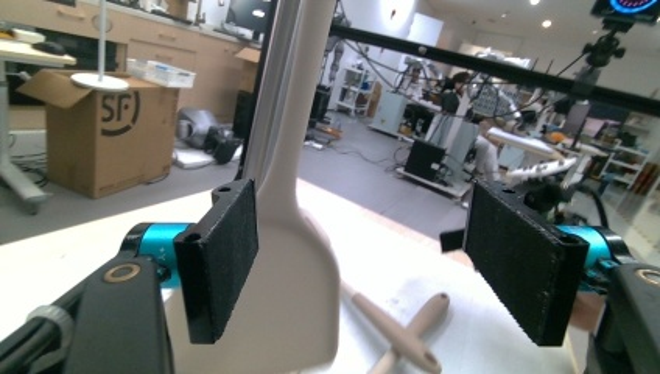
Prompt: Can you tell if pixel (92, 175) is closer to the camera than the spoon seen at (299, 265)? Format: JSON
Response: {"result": false}

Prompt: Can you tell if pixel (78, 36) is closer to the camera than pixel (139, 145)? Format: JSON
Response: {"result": false}

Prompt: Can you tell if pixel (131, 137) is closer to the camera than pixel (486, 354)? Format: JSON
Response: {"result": false}

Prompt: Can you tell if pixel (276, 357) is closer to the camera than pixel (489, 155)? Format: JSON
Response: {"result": true}

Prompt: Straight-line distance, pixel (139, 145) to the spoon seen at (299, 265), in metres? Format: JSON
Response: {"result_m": 1.79}

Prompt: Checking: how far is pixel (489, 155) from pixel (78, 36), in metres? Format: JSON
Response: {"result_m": 3.37}

